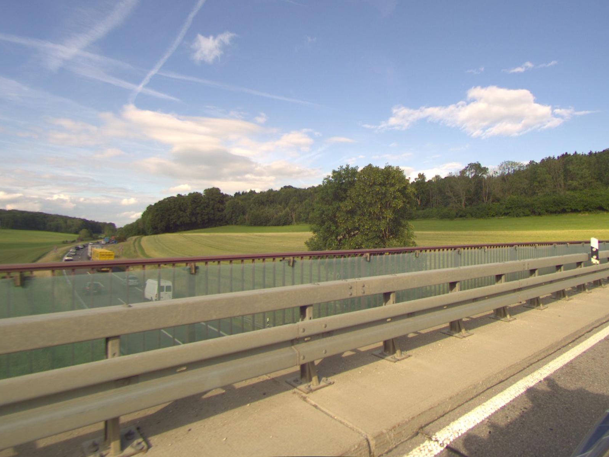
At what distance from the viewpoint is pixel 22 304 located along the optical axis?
37.6m

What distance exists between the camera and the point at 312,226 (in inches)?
1401

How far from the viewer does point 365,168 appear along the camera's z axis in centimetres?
3541

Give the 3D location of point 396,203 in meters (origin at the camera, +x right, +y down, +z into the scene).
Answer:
(7.70, -2.01, 31.22)

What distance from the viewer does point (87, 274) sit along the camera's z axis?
2765 inches

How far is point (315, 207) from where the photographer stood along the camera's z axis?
34.6m

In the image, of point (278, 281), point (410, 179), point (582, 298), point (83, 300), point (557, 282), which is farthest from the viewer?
point (278, 281)

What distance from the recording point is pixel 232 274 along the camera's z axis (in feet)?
209

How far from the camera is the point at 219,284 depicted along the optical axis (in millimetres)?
50280

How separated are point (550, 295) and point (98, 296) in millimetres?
49250

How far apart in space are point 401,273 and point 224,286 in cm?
4592

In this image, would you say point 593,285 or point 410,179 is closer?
point 593,285

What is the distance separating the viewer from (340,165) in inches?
1433

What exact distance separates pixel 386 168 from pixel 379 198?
2.78 m

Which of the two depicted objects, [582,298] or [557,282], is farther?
[582,298]

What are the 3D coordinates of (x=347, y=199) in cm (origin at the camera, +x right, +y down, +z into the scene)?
(383, -246, 3326)

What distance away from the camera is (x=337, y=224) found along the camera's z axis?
35.2 meters

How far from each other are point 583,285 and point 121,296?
48.9 metres

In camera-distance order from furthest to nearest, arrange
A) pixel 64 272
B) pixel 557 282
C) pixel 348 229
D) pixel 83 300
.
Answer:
pixel 64 272 > pixel 83 300 > pixel 348 229 > pixel 557 282

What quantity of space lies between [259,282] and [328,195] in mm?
23581

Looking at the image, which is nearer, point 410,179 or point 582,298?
point 582,298

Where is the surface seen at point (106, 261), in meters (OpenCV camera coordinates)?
(-38.62, 6.20, 75.03)

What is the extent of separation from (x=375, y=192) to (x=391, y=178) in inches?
72.6
